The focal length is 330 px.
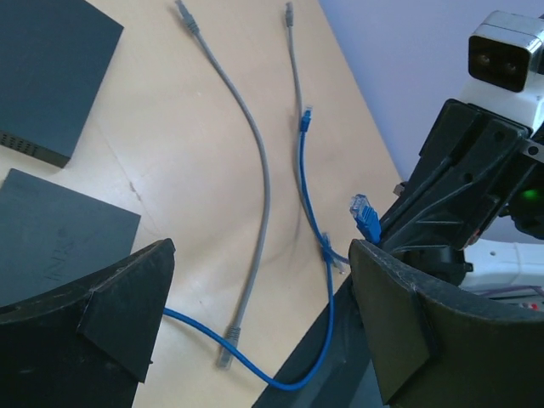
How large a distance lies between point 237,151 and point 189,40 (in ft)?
0.503

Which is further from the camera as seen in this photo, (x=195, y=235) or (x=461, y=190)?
(x=195, y=235)

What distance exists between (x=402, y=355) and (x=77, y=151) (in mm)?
303

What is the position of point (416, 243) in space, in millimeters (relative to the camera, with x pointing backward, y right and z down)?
(-248, 107, 26)

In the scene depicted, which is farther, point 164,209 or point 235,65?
point 235,65

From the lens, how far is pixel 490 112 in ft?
0.761

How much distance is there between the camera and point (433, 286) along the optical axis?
88 millimetres

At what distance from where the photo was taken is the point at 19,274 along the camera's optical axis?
22.2 cm

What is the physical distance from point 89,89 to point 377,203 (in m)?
0.538

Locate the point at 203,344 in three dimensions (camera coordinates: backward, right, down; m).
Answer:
(-0.328, -0.070, 0.134)

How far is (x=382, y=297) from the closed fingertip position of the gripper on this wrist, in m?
0.061

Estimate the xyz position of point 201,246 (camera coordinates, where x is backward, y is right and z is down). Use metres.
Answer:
(-0.355, -0.077, 0.041)

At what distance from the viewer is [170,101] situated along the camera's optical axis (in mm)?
374

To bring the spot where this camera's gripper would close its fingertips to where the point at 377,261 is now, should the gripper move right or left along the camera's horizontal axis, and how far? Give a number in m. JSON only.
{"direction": "right", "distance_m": 0.040}

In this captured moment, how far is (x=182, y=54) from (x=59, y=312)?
0.400 m

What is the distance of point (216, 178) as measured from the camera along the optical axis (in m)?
0.393

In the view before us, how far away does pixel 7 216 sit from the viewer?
0.225 meters

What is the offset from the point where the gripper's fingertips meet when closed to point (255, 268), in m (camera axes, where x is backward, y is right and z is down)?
(-0.245, -0.017, 0.054)

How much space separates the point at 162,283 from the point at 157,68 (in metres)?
0.317

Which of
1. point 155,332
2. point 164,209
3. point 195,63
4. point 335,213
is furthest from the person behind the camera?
point 335,213

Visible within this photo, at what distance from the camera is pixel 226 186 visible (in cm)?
40.1

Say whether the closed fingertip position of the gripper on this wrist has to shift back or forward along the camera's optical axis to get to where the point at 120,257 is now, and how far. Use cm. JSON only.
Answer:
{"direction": "forward", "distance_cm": 12.0}

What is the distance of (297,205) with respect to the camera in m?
0.485

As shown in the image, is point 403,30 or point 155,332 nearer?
point 155,332

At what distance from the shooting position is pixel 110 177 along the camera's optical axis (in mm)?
306

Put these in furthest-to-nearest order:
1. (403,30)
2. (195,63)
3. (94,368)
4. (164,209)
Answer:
(403,30), (195,63), (164,209), (94,368)

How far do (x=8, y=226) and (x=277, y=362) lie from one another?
0.297 meters
